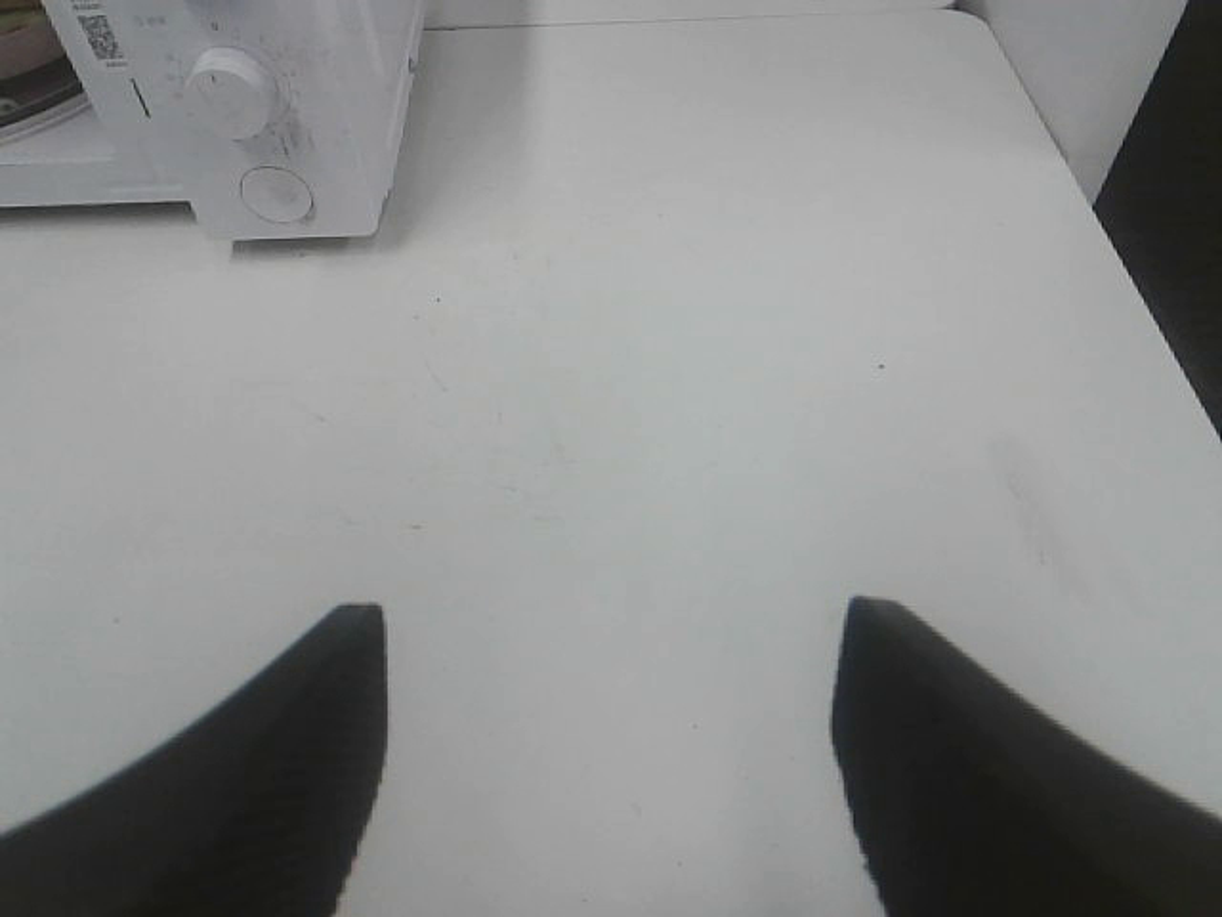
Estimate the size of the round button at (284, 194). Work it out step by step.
Actual size ≈ 3.6 cm
Endpoints: (241, 194), (312, 194)
Size in the image = 312 - 241 = 71 px
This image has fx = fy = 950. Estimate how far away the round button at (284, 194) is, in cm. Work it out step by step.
Distance = focal length · actual size / size in the image = 950 · 3.6 / 71 = 48.2 cm
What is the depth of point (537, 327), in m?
0.493
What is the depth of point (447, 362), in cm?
47.9
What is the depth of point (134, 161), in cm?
48.1
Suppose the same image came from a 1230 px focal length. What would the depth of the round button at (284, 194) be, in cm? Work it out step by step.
Distance = focal length · actual size / size in the image = 1230 · 3.6 / 71 = 62.4 cm
